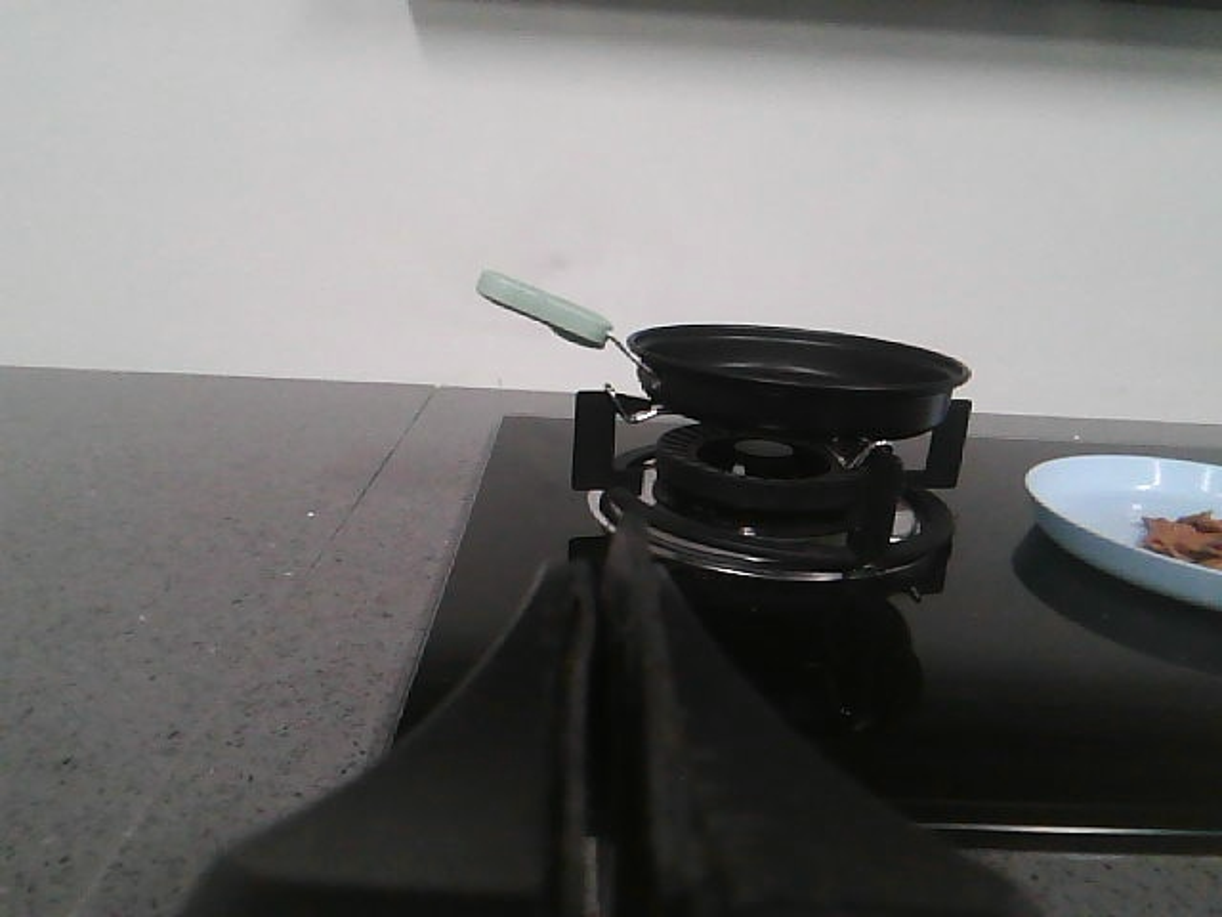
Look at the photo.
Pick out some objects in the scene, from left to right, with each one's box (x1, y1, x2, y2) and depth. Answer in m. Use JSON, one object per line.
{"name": "black frying pan", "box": [477, 271, 970, 439], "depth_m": 0.400}
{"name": "light blue plate", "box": [1025, 455, 1222, 609], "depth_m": 0.514}

